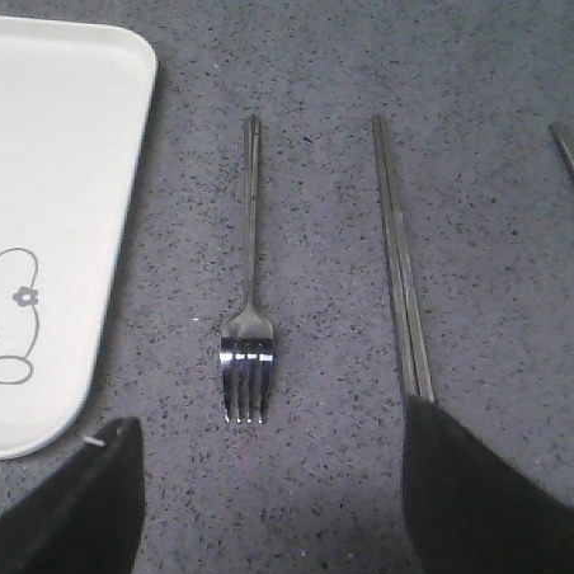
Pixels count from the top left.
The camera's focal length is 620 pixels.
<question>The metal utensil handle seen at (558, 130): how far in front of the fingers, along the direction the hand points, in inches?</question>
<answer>11.4</answer>
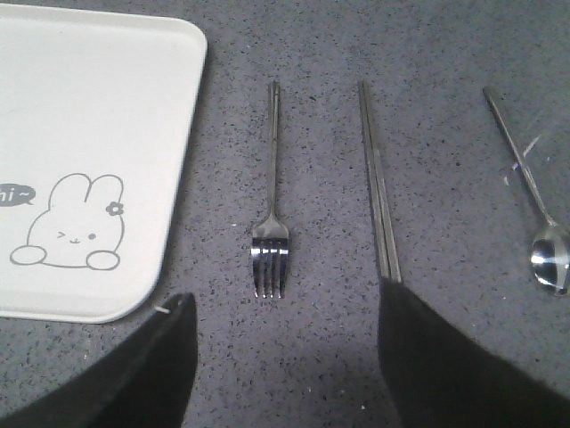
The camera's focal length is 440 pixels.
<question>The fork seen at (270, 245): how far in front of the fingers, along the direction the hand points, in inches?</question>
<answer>6.3</answer>
